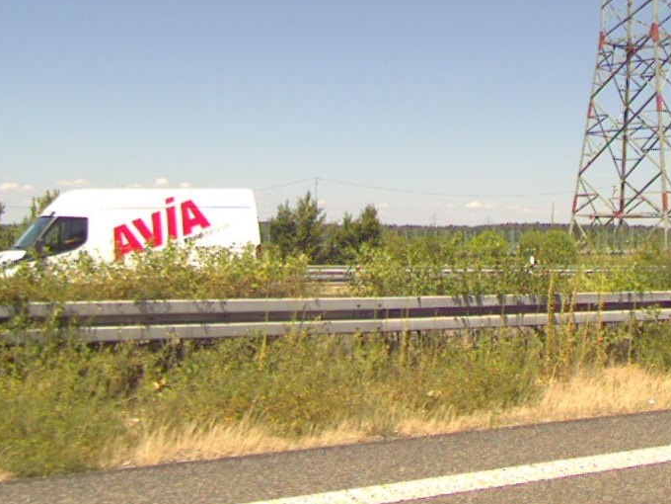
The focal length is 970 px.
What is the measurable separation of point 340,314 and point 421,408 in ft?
5.02

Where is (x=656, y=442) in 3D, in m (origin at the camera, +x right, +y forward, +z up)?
(2.15, 6.51, -1.22)

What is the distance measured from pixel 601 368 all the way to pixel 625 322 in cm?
155

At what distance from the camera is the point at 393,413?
7.04m

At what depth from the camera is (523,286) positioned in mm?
9535

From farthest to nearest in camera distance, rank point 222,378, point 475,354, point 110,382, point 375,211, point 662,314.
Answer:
point 375,211
point 662,314
point 475,354
point 110,382
point 222,378

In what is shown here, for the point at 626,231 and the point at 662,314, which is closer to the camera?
the point at 662,314

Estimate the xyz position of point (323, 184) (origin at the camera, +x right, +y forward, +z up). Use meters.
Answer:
(-0.27, 22.05, 1.48)

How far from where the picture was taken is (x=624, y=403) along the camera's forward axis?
795cm

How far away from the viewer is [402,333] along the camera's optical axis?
9.29m

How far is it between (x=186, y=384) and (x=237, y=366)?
1.30 feet

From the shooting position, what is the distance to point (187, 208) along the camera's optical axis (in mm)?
20447

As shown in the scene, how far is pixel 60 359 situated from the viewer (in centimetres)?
704

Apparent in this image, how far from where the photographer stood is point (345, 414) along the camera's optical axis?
6.96m

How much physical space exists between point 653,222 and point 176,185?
49.1 m

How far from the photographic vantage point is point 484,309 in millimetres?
9395

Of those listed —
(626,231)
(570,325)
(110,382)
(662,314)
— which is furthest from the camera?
(626,231)

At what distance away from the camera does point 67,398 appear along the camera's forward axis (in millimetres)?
6866

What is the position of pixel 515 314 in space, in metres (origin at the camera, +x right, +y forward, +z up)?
(1.78, 9.58, -0.59)

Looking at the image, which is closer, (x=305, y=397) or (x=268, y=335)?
(x=305, y=397)

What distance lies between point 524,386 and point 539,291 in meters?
1.54

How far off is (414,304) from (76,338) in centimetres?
321

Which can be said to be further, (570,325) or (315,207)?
(315,207)
